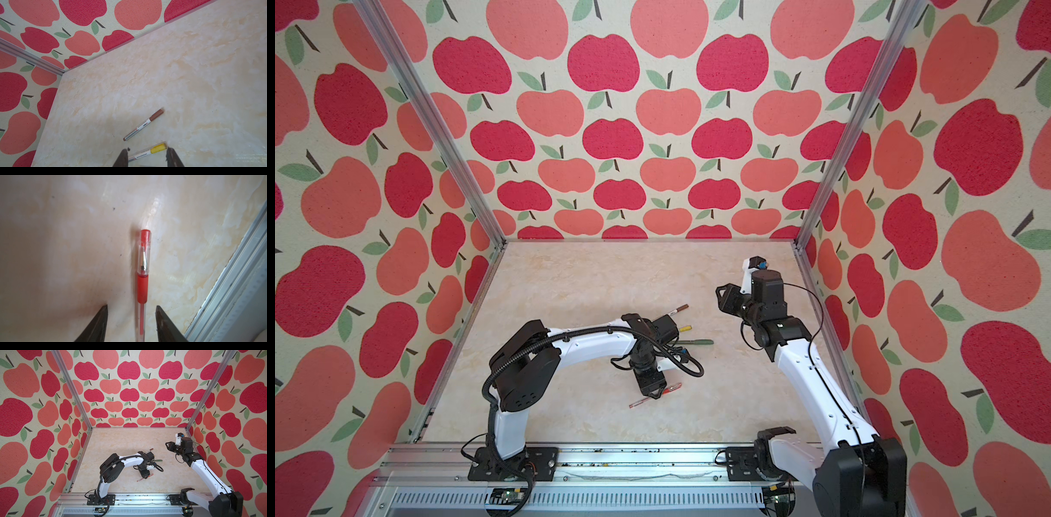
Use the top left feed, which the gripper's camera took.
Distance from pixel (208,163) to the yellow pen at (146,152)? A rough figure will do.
Best guess: 6 inches.

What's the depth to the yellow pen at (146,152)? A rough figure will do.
Maybe 12 inches.

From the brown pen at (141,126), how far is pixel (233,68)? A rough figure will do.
Approximately 10 inches.

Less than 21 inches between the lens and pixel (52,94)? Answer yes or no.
no

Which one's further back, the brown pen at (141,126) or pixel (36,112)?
Pixel (36,112) is farther.

